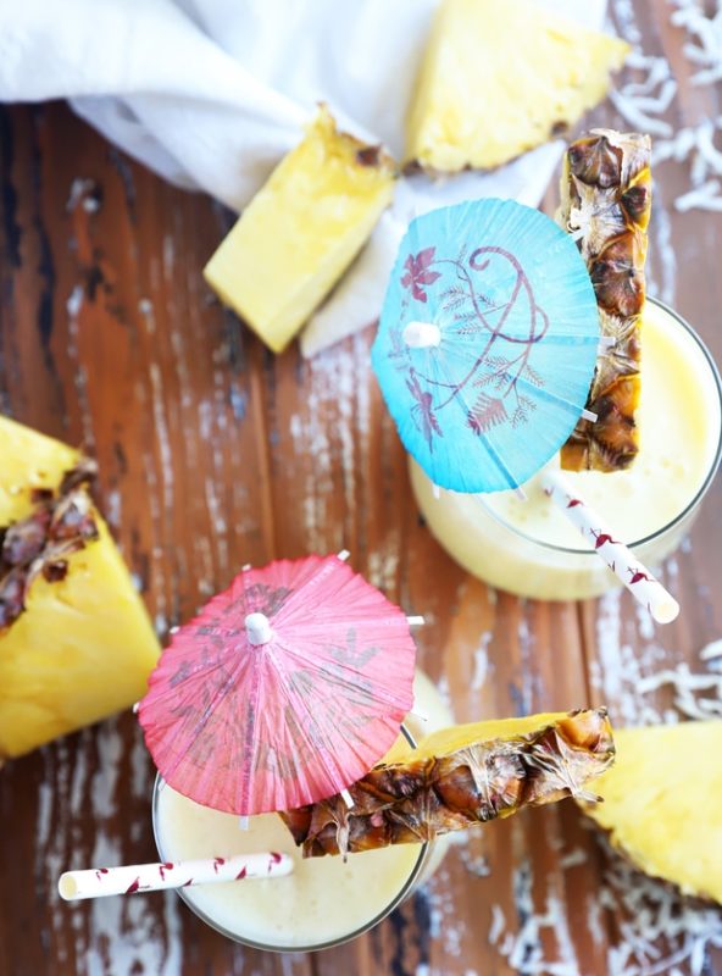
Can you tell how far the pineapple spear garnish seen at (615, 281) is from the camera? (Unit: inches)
Approx. 20.7 in.

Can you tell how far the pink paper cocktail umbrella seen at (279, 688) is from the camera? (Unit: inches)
Approx. 20.2 in.

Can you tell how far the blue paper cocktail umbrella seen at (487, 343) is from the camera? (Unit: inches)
Approx. 20.3 in.

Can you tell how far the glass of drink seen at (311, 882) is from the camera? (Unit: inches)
Approx. 22.2 in.

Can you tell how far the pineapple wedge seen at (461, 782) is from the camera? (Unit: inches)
Approx. 20.2 in.

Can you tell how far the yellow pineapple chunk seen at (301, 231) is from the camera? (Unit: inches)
Approx. 24.4 in.

